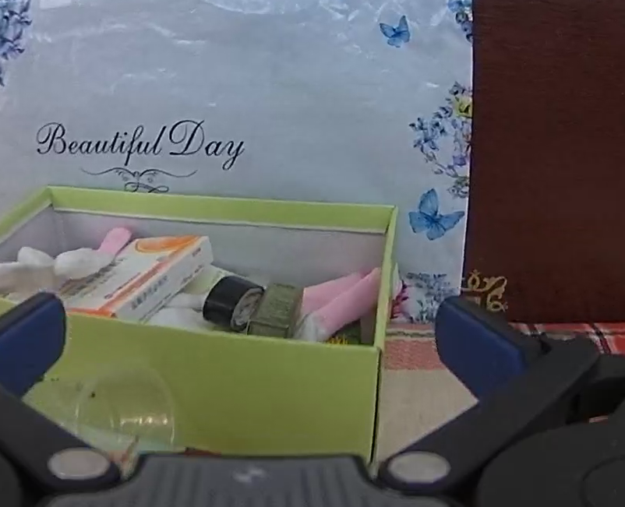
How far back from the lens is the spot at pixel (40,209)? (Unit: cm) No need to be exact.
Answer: 42 cm
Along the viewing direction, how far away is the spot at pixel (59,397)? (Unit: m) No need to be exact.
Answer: 0.32 m
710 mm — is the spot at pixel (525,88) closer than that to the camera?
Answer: yes
